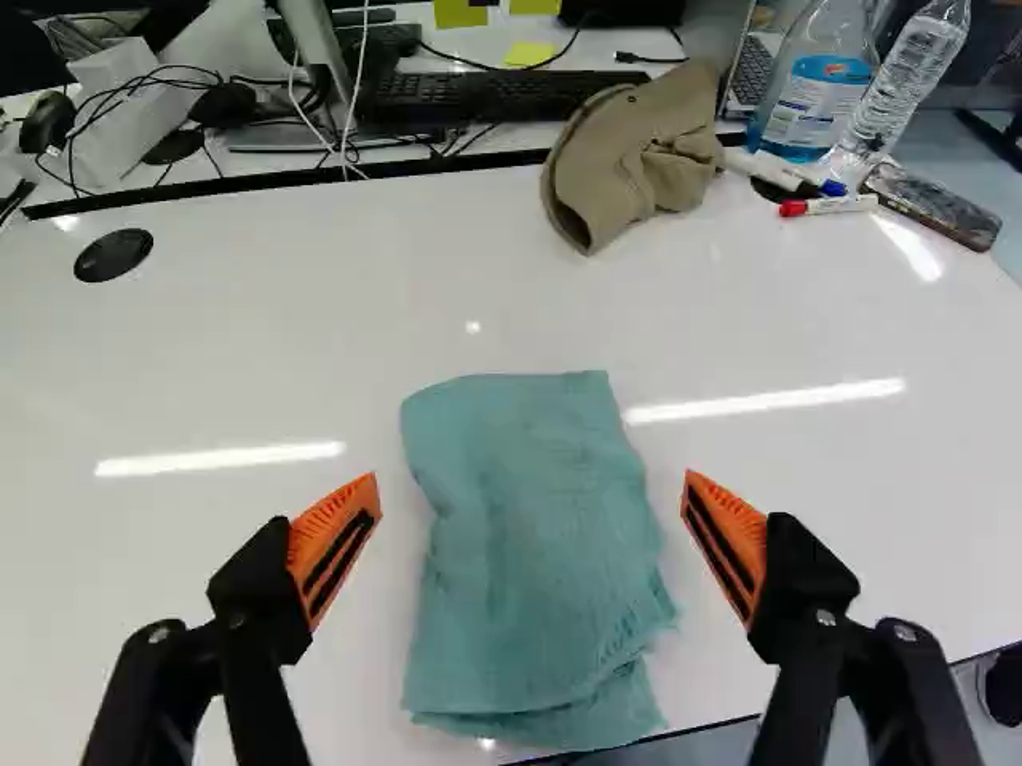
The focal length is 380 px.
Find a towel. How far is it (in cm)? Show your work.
Pixel: (535, 557)
Edges: (424, 561), (662, 560)
Apparent span = √((662 − 424)² + (561 − 560)²) = 238 px
Actual span ≈ 16.2 cm
Depth = focal length × actual span / apparent span = 380 × 16.2 / 238 = 25.9 cm
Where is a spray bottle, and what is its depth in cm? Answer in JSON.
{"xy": [815, 78], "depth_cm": 43.0}
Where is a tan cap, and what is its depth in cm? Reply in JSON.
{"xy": [636, 155], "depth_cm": 44.9}
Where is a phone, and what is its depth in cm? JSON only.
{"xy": [931, 208], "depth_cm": 45.0}
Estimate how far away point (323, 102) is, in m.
0.486
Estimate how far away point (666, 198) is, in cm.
44.7
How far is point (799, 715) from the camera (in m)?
0.081
